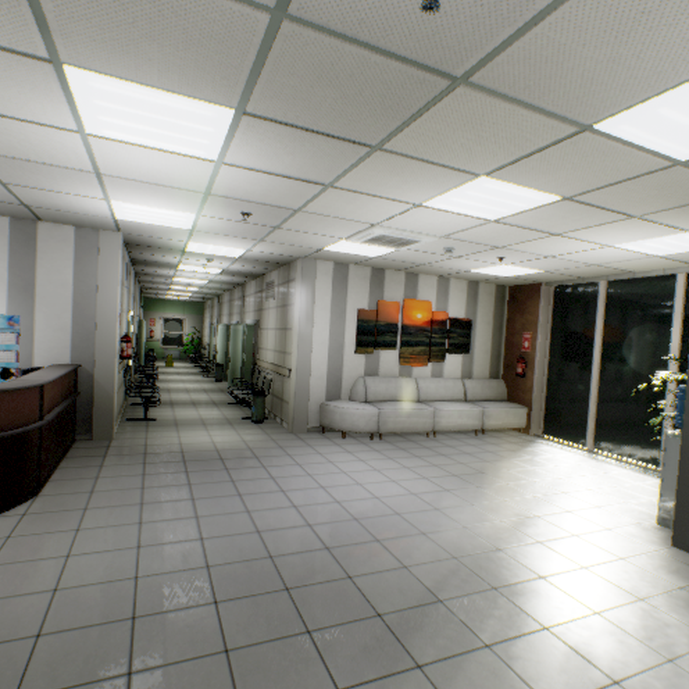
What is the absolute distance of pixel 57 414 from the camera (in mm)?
5717

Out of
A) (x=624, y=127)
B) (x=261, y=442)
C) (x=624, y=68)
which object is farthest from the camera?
(x=261, y=442)

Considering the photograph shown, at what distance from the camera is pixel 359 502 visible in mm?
5013

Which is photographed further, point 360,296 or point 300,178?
point 360,296

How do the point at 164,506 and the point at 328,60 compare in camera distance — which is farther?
the point at 164,506

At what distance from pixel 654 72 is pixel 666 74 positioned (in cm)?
6

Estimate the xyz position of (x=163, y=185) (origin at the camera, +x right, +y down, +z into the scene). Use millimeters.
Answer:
(-1848, -1625, 4684)

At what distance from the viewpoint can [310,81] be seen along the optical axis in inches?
101

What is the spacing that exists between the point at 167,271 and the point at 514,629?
37.1 feet

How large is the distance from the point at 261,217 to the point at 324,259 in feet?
9.09

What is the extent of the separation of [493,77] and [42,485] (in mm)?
5671

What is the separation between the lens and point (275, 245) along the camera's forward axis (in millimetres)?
7337

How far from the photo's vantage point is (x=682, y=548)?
13.6ft

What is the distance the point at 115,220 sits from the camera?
253 inches

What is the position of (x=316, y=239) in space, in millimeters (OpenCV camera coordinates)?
(-411, -1558, 6702)

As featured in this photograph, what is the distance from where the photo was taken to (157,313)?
2407 cm

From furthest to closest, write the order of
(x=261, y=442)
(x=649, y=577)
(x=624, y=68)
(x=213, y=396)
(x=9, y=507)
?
(x=213, y=396), (x=261, y=442), (x=9, y=507), (x=649, y=577), (x=624, y=68)

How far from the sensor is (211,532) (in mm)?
4081

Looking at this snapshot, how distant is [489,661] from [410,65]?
133 inches

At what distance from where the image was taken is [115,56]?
97.7 inches

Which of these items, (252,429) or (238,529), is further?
(252,429)

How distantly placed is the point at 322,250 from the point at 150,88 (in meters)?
4.80

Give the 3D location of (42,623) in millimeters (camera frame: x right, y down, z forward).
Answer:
(-1849, 1712, 2755)
